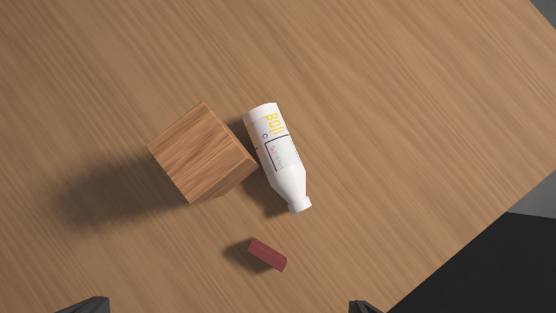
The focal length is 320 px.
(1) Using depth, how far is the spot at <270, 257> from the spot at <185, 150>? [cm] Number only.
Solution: 20
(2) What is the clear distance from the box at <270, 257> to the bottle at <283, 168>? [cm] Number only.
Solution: 6
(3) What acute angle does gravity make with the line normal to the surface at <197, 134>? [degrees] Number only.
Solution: 0
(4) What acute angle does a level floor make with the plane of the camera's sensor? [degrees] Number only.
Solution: 5
